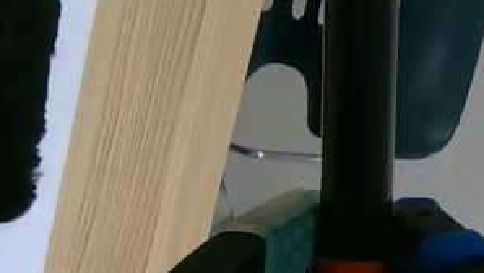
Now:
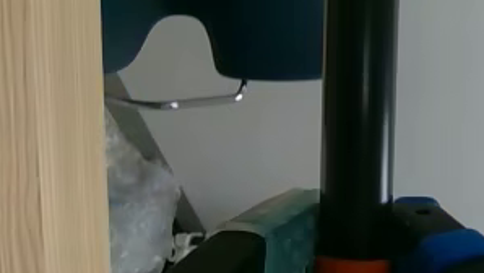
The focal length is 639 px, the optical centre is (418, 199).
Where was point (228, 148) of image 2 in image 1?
[286, 186]
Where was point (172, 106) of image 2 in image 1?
[259, 155]
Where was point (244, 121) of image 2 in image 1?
[310, 165]
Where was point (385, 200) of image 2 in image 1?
on the gripper
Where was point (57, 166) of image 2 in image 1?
[169, 230]
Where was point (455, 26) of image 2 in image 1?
out of view
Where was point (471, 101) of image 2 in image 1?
out of view
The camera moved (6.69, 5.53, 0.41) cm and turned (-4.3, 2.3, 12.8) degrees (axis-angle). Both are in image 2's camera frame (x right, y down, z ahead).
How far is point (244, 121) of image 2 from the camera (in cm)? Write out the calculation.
Match in image 1: (310, 165)
Lens distortion: small
Without the rotation = (310, 165) rotated by (4.3, -2.3, -12.8) degrees = (273, 145)
Disparity in x = 273 - 244 = 29 px
Pixels from centre = 273 - 418 = -145 px
Depth = (focal length * move right - pixels from centre * move ahead) / disparity = (639 * 6.69 - (-145) * 0.41) / 29 = (4274.91 - (-59.45)) / 29 = 4334.36 / 29 = 149.5 cm
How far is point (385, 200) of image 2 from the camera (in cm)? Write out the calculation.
Match in image 1: it moves with the camera, so can't triangulate
Depth: about 11.5 cm
